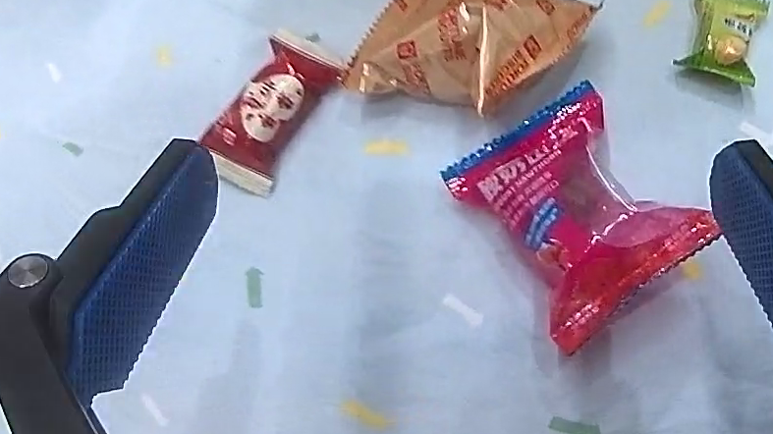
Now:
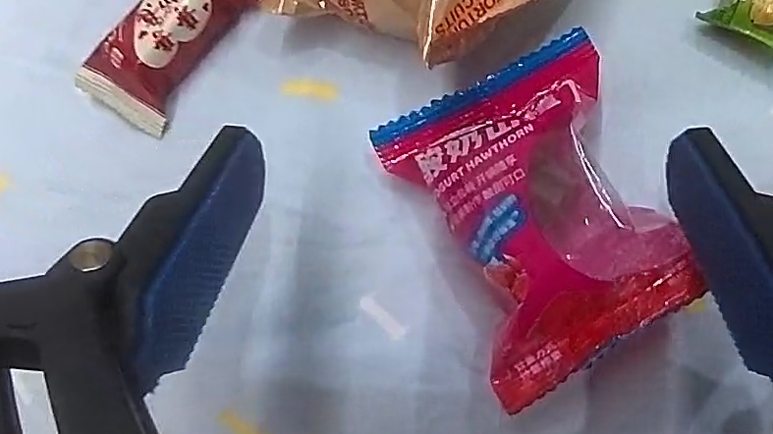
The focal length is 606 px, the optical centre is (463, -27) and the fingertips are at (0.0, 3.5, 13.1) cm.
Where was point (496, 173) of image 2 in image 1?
[538, 185]
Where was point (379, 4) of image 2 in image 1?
[438, 78]
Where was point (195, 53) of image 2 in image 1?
[291, 128]
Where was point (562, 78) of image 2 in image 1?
[577, 116]
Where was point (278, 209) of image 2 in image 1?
[369, 240]
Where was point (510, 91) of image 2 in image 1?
[541, 130]
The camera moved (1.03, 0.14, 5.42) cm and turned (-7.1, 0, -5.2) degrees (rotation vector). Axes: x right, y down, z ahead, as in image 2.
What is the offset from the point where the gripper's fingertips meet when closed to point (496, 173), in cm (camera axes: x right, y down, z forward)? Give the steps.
Same point in image 1: (538, 185)
Lens distortion: too large to triangulate
Depth ≈ 11.7 cm
Right of the camera ≈ 0.7 cm
Down from the camera ≈ 4.0 cm
Offset = (right, down, depth) - fingertips = (0.7, 4.0, 11.7) - (0.0, 3.5, 13.1) = (0.7, 0.5, -1.4) cm
Would the fingertips close on that exact spot? yes
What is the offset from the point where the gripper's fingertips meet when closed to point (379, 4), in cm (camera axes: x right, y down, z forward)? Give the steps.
Same point in image 1: (438, 78)
Lens distortion: small
Corrected for the turn = (438, 78) rotated by (7.1, 0, 5.2) degrees = (432, -1)
Disparity in x = 432 - 379 = 53 px
Pixels from centre = 432 - 463 = -31 px
Depth = (focal length * move right - pixels from centre * move ahead) / disparity = (606 * 1.03 - (-31) * 5.42) / 53 = (624.18 - (-168.02)) / 53 = 792.2 / 53 = 14.9 cm
Right of the camera = (x - centre x) * depth / focal length = (379 - 463) * 14.9 / 606 = -2.1 cm
Down from the camera = (y - centre y) * depth / focal length = (4 - (-27)) * 14.9 / 606 = 0.8 cm
Offset = (right, down, depth) - fingertips = (-2.1, 0.8, 14.9) - (0.0, 3.5, 13.1) = (-2.1, -2.7, 1.8) cm
Would the fingertips close on that exact spot? no
